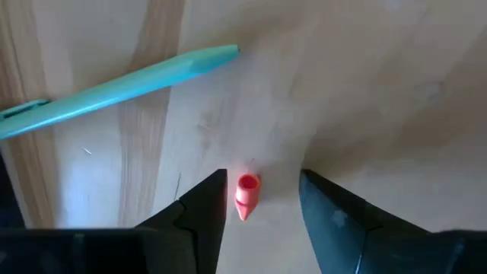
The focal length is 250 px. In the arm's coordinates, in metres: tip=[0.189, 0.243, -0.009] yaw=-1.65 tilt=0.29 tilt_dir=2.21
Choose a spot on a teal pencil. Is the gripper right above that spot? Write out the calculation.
Teal pencil: at (39, 113)
Spot straight below the gripper: (269, 176)
Error right in the image ≈ -0.101 m
Error up in the image ≈ 0.027 m
Image right, in the arm's axes = (cos(yaw), sin(yaw)) = (cos(-1.65), sin(-1.65)) = (-0.079, -0.997)
Image up, in the arm's axes = (-sin(yaw), cos(yaw)) = (0.997, -0.079)
Move = error right × image right + error up × image up = -0.101 × (-0.079, -0.997) + 0.027 × (0.997, -0.079) = (0.035, 0.099) m
New position = tip + move = (0.189, 0.243) + (0.035, 0.099) = (0.224, 0.342) m
Distance to move = √(0.035² + 0.099²) = 0.105 m
Lined up (within 0.02 m)? 0.105 ≥ 0.02, so no
